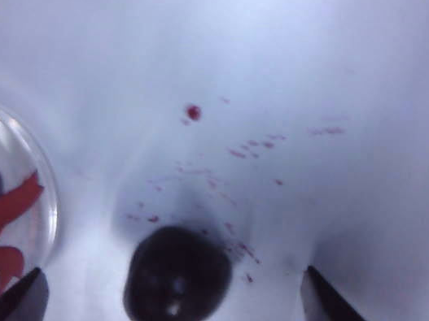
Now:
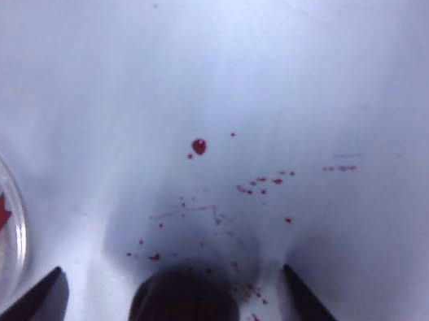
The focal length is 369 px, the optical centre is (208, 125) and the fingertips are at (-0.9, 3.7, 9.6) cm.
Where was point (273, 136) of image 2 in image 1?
[264, 103]
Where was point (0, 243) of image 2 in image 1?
[33, 216]
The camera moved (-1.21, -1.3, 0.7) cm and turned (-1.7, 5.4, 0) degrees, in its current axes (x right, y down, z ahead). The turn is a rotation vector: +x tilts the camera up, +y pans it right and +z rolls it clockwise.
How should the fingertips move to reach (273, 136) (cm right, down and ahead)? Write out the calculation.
Same point in image 1: (264, 103)
Lens distortion: small
Corrected for the turn = (264, 103) rotated by (1.7, -5.4, 0) degrees = (229, 92)
Disparity in x = 229 - 273 = -44 px
Pixels from centre = 229 - 208 = 21 px
Depth = (focal length * move right - pixels from centre * move ahead) / disparity = (369 * (-1.21) - 21 * 0.7) / (-44) = (-446.49 - 14.7) / (-44) = -461.19 / (-44) = 10.5 cm
Right of the camera = (x - centre x) * depth / focal length = (273 - 208) * 10.5 / 369 = 1.8 cm
Down from the camera = (y - centre y) * depth / focal length = (136 - 125) * 10.5 / 369 = 0.3 cm
From the fingertips = (right, down, depth) - fingertips = (1.8, 0.3, 10.5) - (-0.9, 3.7, 9.6) = (2.7, -3.4, 0.9) cm
Between the fingers? no
